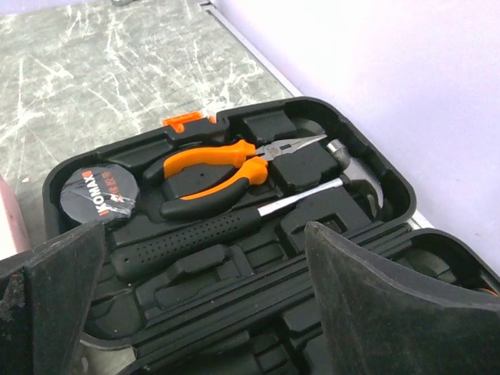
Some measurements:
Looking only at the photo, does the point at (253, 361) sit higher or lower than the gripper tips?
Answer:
lower
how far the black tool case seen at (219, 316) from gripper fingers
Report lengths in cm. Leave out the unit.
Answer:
7.1
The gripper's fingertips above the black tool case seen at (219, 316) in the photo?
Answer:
yes
